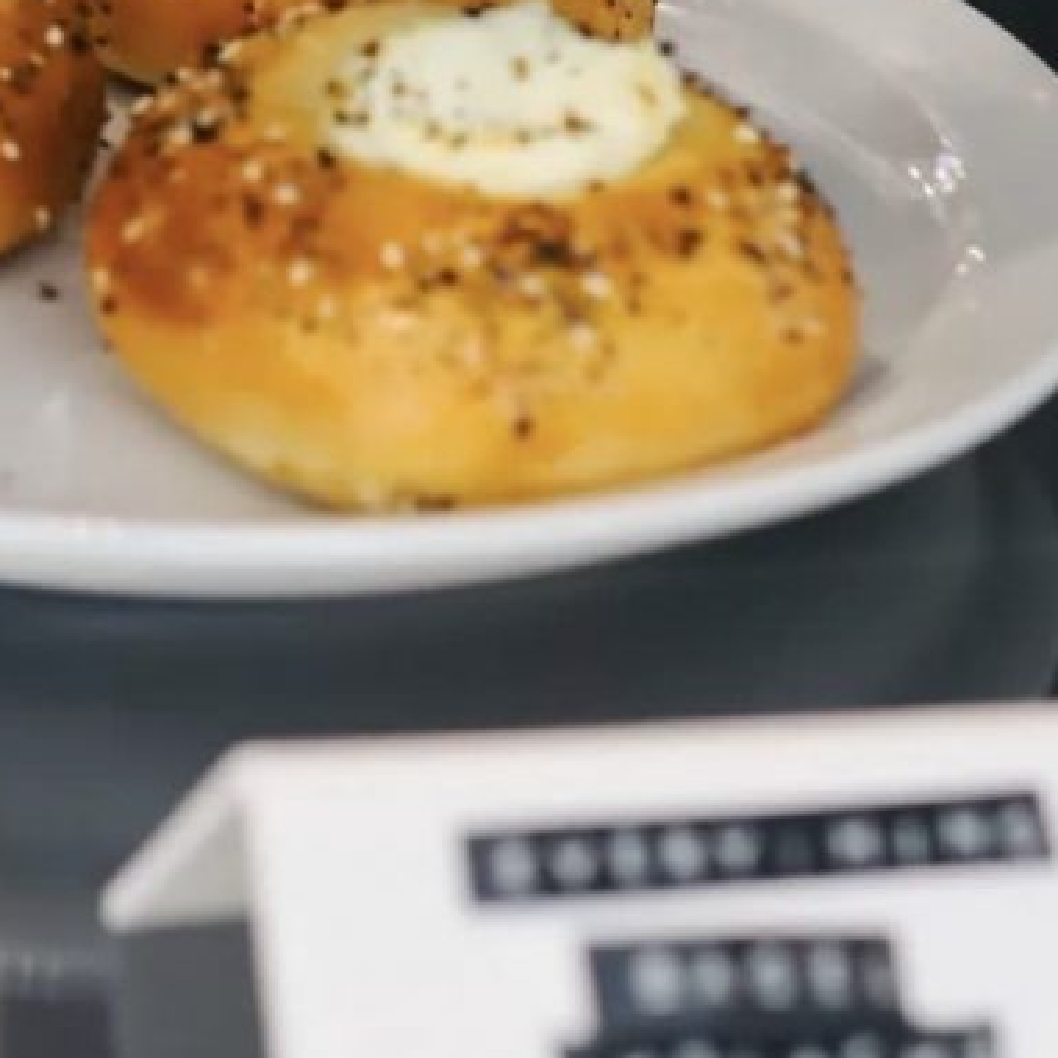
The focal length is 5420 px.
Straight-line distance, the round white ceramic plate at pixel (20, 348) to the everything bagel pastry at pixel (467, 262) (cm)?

7.5

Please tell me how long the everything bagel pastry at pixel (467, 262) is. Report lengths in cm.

9.4

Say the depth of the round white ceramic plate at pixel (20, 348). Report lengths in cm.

70.7

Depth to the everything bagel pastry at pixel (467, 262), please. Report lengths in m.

0.659

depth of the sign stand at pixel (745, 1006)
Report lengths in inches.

22.6

